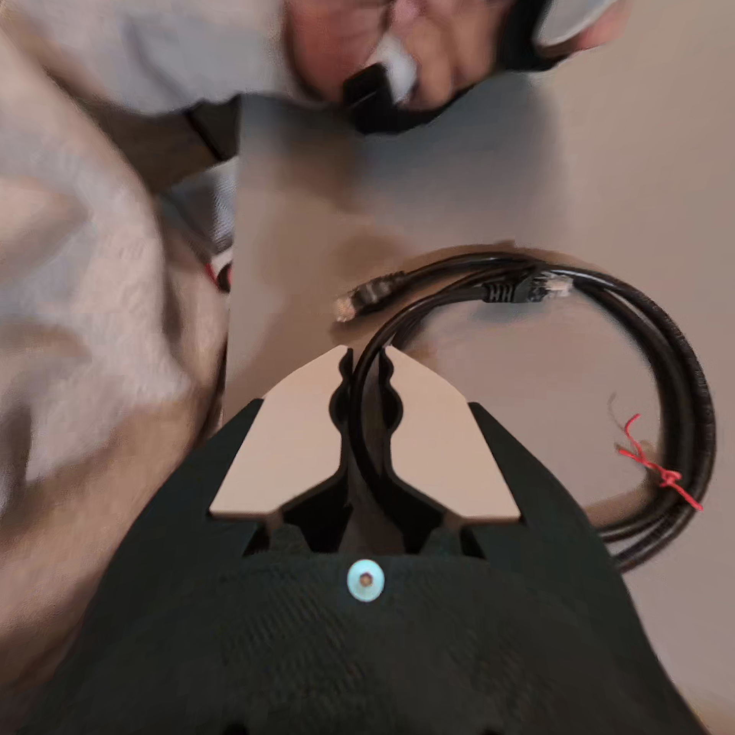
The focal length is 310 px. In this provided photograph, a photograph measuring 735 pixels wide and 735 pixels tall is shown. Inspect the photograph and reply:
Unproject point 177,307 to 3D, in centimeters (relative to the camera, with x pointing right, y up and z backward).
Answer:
(-12.5, 4.0, -20.4)

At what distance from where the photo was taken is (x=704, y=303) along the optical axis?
145 millimetres

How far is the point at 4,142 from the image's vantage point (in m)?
0.136

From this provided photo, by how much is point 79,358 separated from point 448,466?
19.9cm

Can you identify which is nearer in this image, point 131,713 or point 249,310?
point 131,713

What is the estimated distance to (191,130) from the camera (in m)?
1.145

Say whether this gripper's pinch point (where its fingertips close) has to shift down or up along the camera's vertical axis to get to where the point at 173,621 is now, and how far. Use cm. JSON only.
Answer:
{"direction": "down", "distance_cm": 4.4}

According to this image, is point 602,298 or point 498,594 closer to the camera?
point 498,594

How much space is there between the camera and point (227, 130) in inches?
44.08

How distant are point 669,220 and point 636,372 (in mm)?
81

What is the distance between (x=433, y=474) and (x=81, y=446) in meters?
0.192

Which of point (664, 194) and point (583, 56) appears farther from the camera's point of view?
point (583, 56)

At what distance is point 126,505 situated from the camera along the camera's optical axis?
16.9cm

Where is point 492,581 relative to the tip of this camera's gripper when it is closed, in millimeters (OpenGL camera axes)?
(21, -42, 95)

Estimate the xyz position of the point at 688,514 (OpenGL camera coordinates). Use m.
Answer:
(0.131, -0.060, -0.125)

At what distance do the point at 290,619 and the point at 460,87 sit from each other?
214 millimetres

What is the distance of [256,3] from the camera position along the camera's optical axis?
138 millimetres

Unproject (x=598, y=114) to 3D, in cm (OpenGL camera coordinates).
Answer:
(12.7, 13.9, -17.0)

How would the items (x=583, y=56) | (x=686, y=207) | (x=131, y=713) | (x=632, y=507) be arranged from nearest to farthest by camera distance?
(x=131, y=713), (x=632, y=507), (x=686, y=207), (x=583, y=56)

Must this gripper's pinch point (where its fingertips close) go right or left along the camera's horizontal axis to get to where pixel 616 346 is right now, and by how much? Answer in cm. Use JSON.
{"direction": "right", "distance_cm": 11.8}

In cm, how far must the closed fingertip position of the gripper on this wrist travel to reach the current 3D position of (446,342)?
4.2

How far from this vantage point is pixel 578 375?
0.146 metres

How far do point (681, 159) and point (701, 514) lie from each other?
0.568ft

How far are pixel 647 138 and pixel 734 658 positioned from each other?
0.239m

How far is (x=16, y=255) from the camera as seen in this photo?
5.59 inches

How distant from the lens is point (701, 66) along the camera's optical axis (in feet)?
0.550

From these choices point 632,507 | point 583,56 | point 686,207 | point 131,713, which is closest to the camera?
point 131,713
